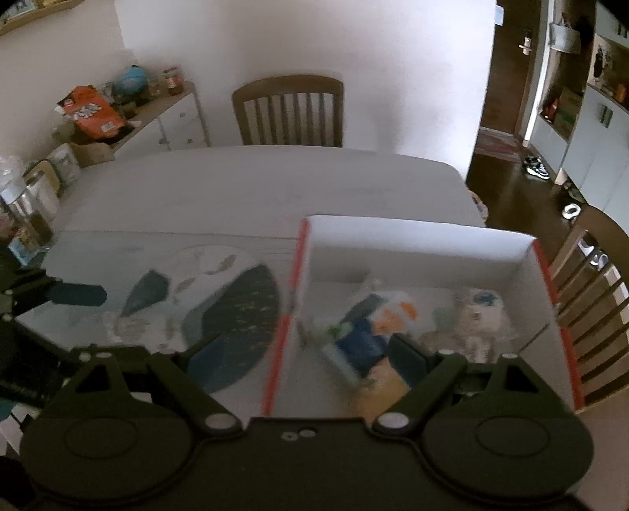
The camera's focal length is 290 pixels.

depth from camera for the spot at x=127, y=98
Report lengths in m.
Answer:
0.977
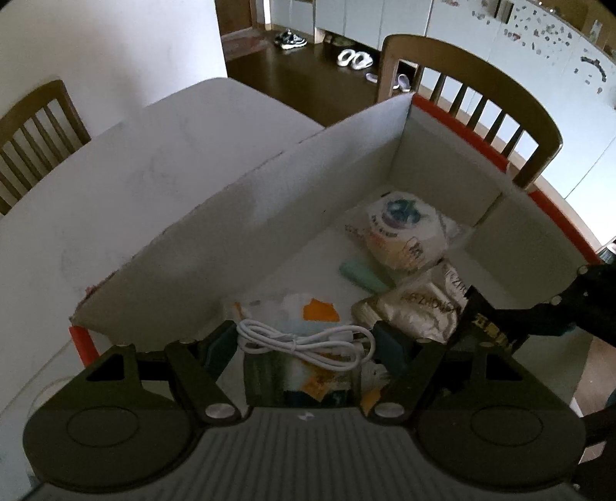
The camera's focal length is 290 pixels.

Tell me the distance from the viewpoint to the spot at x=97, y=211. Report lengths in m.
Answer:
0.274
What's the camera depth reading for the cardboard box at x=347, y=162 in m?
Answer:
0.203
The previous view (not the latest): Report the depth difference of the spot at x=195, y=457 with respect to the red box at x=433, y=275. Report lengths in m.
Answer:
-0.308
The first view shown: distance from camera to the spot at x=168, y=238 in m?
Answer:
0.474
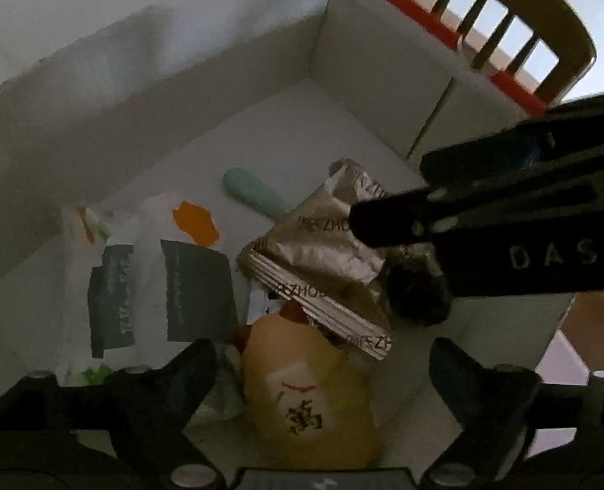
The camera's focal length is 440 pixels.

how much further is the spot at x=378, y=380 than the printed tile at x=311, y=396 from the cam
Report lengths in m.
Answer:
0.071
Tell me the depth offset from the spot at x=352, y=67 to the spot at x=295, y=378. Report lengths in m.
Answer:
-0.122
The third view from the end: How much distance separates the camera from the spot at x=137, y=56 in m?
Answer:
0.959
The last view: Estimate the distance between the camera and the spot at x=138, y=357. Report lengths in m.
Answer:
0.162
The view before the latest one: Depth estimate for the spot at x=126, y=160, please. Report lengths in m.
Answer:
0.310
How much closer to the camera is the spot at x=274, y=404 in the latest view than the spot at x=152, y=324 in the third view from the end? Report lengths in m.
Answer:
0.207
